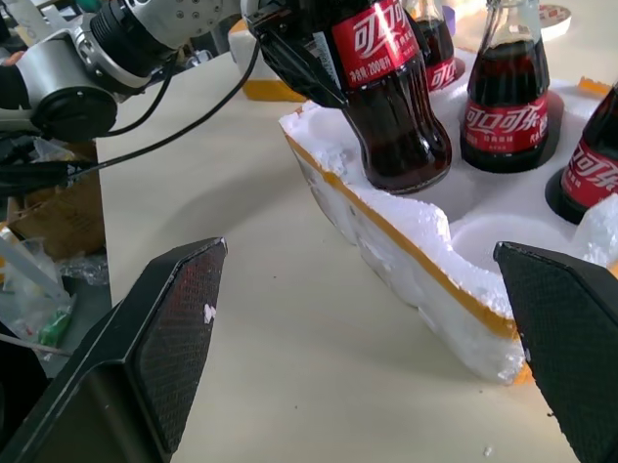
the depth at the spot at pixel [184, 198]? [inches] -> 17.9 in
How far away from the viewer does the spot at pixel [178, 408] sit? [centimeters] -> 7.0 cm
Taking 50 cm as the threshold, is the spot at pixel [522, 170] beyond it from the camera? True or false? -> False
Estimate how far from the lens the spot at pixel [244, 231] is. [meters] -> 0.379 m
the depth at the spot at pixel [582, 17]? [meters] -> 0.498 m
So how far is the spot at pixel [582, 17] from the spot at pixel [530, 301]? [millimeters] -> 590 mm
